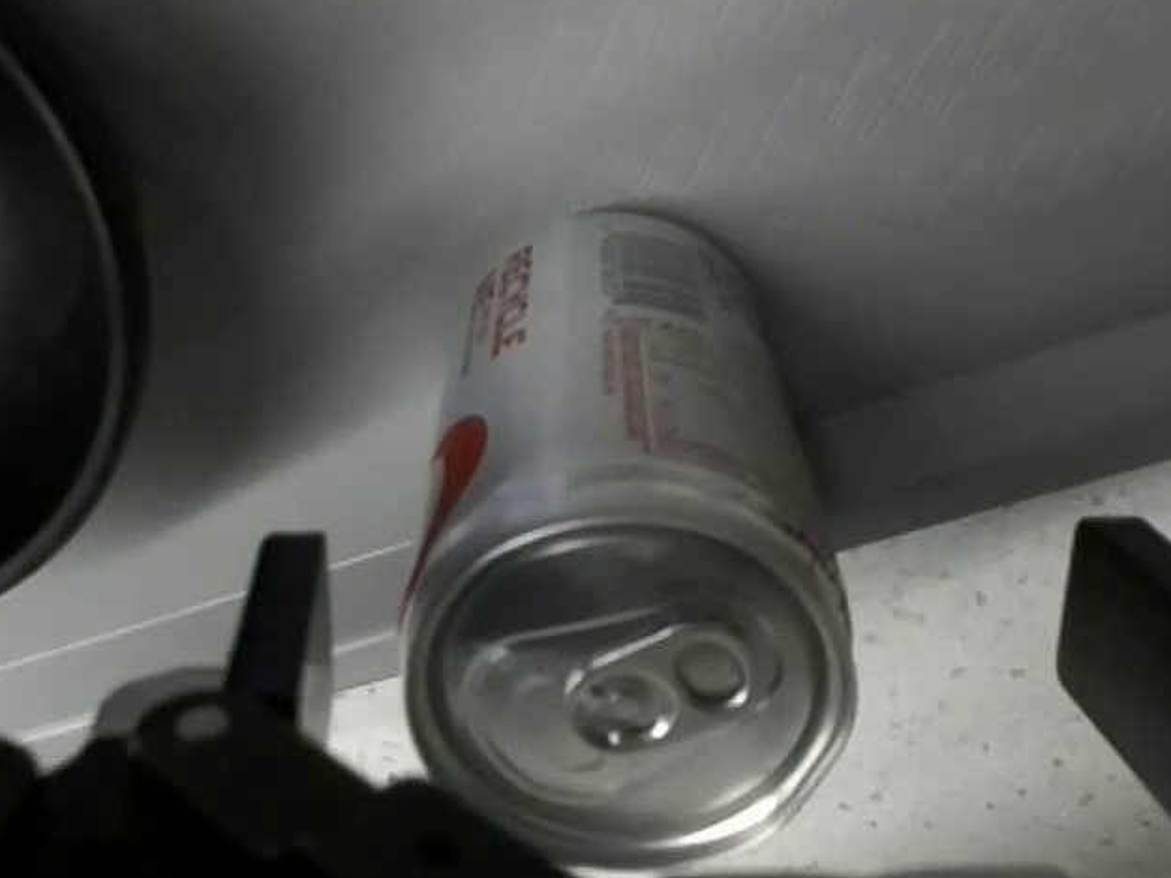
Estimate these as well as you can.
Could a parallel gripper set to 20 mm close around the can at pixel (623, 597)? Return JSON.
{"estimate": false}
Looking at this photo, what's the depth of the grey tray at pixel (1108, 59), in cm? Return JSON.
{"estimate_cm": 22.9}
